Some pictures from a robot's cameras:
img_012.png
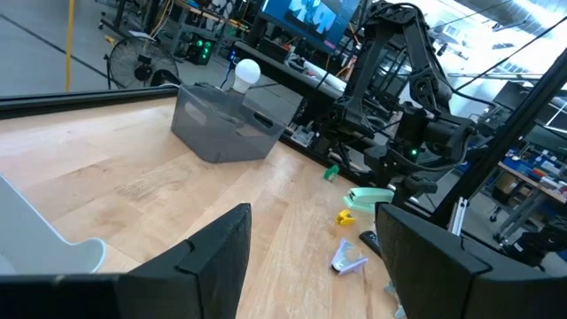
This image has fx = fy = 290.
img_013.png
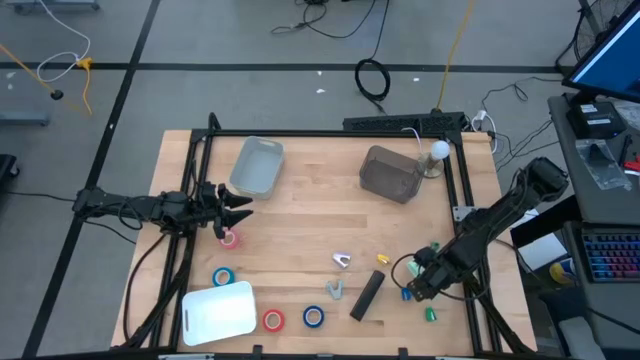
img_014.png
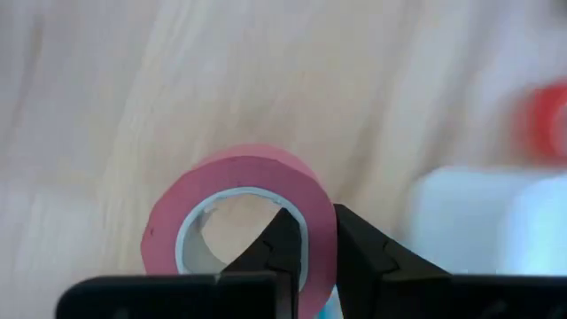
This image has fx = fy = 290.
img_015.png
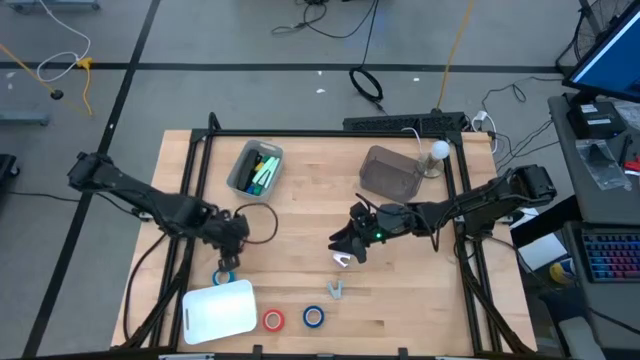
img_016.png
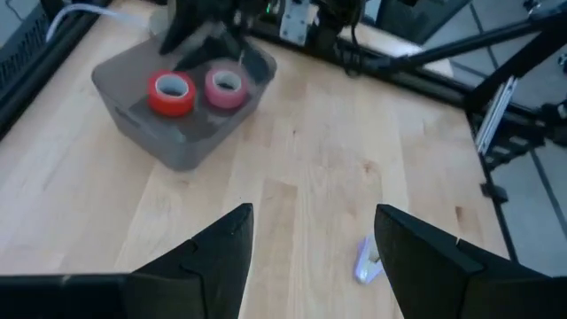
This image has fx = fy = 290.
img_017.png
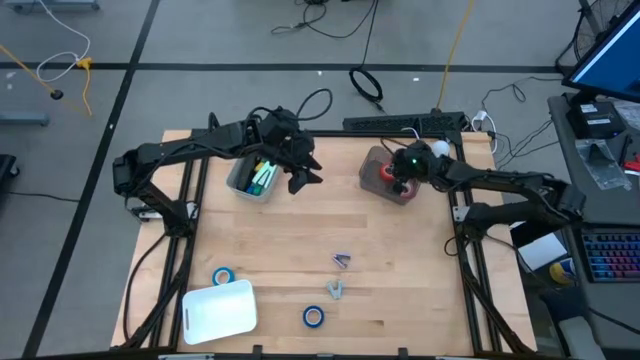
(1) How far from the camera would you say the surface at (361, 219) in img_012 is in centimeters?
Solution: 57.3 cm
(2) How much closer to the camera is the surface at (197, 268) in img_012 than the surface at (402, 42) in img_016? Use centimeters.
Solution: 61.7 cm
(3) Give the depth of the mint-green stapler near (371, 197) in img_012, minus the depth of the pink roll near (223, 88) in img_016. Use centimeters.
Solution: 16.2 cm
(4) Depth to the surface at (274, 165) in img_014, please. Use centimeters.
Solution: 8.3 cm
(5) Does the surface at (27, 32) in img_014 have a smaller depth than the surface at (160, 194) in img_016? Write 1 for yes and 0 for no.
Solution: 1
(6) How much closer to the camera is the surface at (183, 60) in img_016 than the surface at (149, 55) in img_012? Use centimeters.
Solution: 200.8 cm
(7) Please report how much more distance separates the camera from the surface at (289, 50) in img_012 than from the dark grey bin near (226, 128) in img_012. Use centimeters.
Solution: 65.0 cm
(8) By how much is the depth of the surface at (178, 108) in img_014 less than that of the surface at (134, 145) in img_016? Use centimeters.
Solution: 20.2 cm
